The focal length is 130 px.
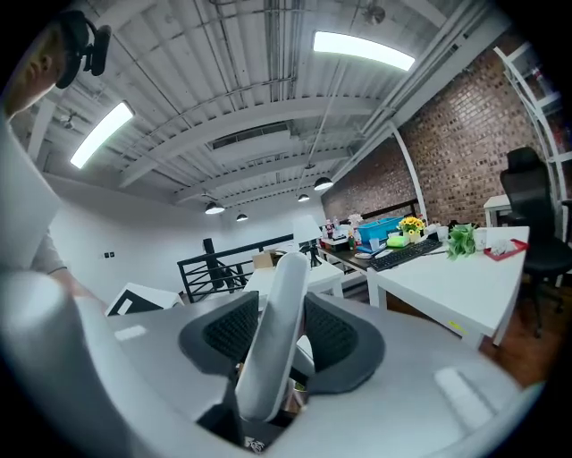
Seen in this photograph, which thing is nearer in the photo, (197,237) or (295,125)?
(295,125)

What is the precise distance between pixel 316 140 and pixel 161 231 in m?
4.323

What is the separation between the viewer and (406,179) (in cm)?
211.3

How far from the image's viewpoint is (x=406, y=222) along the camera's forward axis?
74.4 centimetres

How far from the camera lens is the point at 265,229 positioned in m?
5.348

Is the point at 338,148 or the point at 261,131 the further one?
the point at 338,148

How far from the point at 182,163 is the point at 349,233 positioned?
11.204 feet

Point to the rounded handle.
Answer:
(284, 287)

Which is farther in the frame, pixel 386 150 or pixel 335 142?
pixel 335 142

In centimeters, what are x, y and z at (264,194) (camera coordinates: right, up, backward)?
(-73.2, 116.5, -510.5)

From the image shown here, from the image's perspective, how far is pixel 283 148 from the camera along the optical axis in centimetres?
259.9

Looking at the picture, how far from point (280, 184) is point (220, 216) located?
2.851m

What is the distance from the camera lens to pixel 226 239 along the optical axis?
17.692 feet

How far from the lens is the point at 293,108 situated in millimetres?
1681

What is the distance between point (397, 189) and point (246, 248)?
3319mm

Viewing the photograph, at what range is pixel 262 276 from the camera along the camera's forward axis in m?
1.005

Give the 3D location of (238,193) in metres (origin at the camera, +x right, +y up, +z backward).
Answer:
(-1.771, 1.228, -5.115)

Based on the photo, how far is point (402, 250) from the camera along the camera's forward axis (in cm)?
60.5
